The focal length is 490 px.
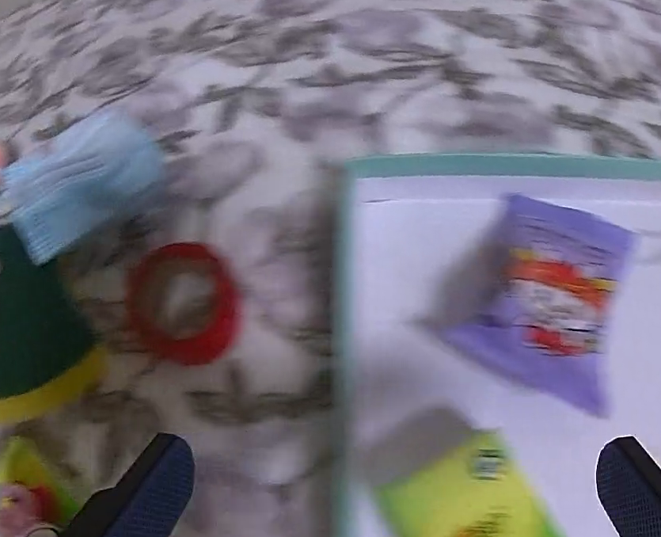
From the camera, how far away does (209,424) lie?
0.639ft

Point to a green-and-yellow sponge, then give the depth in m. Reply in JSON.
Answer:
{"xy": [15, 340], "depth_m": 0.183}

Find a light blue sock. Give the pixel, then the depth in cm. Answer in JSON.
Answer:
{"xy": [86, 185], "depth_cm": 20.1}

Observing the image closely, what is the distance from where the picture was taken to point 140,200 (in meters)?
0.235

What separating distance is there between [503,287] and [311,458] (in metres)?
0.100

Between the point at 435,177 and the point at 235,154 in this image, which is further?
the point at 235,154

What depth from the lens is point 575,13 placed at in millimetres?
300

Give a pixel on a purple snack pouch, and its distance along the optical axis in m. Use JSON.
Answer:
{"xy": [549, 292], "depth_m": 0.166}

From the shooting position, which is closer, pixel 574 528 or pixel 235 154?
pixel 574 528

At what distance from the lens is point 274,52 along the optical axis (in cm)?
29.6

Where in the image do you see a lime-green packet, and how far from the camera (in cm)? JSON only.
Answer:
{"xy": [474, 530], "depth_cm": 13.8}

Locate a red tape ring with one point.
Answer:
[181,304]

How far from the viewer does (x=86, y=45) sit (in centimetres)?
36.5

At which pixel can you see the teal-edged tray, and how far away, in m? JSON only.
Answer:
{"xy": [345, 308], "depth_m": 0.181}

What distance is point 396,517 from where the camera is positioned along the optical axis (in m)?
0.145

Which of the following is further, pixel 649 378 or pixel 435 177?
pixel 435 177

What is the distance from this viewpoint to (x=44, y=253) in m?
0.203

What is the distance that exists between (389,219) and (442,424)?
97 mm

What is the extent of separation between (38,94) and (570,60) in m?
0.412

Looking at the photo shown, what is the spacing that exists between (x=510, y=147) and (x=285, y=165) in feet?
0.395

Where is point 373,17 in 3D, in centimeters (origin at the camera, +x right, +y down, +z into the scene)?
(2.4, -16.8, 29.5)

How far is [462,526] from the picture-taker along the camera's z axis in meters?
0.139

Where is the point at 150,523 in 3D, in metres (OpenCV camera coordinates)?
(-0.037, 0.049, 0.083)
